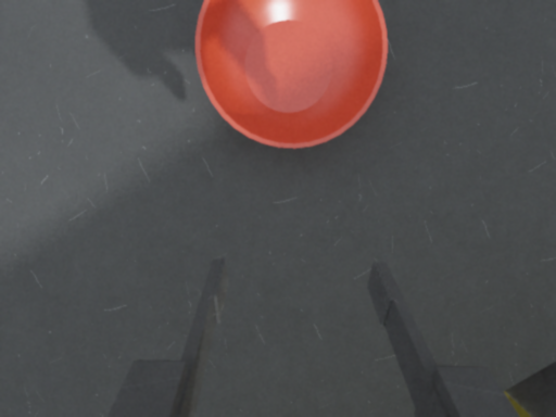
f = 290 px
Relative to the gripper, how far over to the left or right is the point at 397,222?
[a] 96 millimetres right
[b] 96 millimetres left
[a]
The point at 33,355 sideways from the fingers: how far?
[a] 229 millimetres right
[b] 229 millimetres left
[b]
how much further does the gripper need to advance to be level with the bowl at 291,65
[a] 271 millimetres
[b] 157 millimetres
[b]
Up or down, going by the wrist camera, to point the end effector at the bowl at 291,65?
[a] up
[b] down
[a]
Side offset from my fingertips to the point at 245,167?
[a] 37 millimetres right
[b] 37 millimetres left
[b]
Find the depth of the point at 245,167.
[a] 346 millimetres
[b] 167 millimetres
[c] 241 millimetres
[c]
